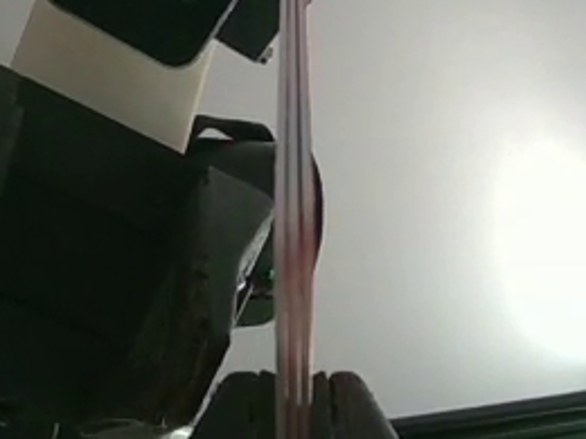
How far off is pixel (30, 145) from whoever took this picture?
1: 20.1 centimetres 2: 12.4 centimetres
-> 1: 20.1 centimetres
Quick one: depth of pixel (183, 361)?
1: 33.1 centimetres 2: 22.3 centimetres 3: 15.0 centimetres 4: 10.1 centimetres
-> 3: 15.0 centimetres
Which is the closer of the two, pixel (84, 230) or pixel (321, 278)?
1: pixel (84, 230) 2: pixel (321, 278)
-> 1: pixel (84, 230)
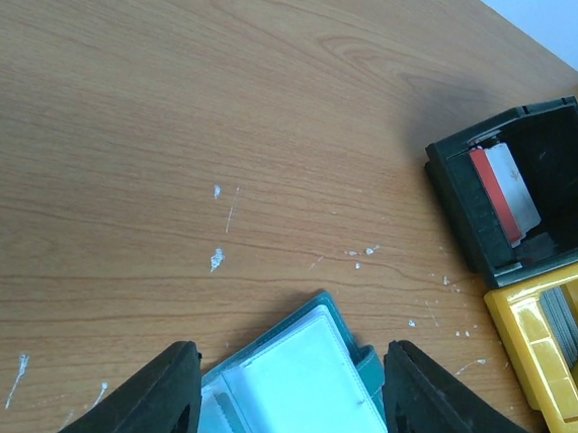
How far off is pixel (491, 410) from whoever took this picture?
1: 6.0 centimetres 2: 22.4 centimetres 3: 3.1 centimetres 4: 11.6 centimetres
-> 1: 6.0 centimetres
Quick one: depth of pixel (427, 188)?
1: 51.3 centimetres 2: 33.5 centimetres 3: 78.5 centimetres 4: 120.1 centimetres
-> 2: 33.5 centimetres
Which is the closer of the two, pixel (0, 428) or pixel (241, 31)?
1: pixel (241, 31) 2: pixel (0, 428)
-> 2: pixel (0, 428)
